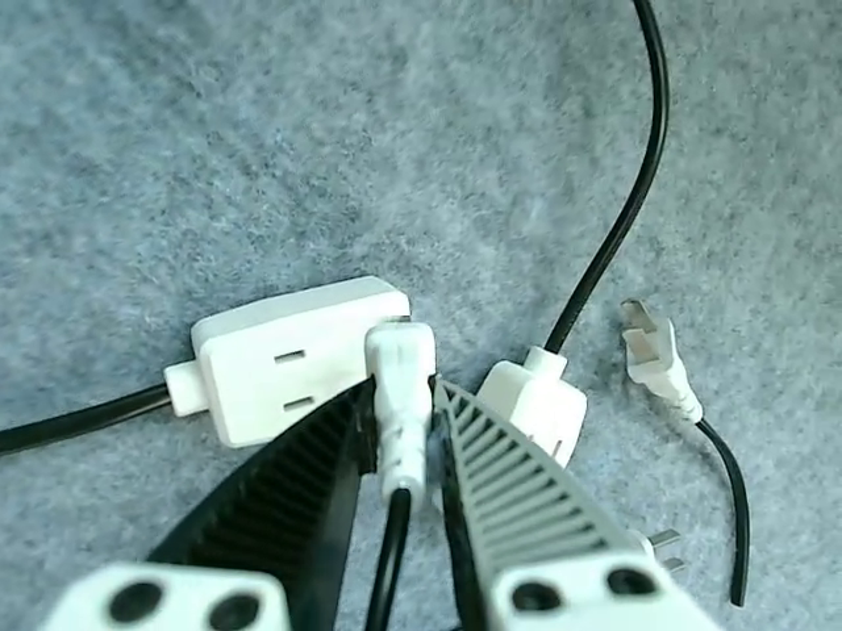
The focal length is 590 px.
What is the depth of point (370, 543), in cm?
18.6
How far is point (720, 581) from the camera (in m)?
0.27
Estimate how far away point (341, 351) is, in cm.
15.7
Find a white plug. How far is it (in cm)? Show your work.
Location: (653, 362)
Endpoints: (629, 372), (677, 355)
Apparent span = sqrt((677 - 629)**2 + (372 - 355)**2) = 51 px
Real span ~ 1.7 cm
Depth = focal length * real span / apparent span = 590 * 1.7 / 51 = 19.7 cm
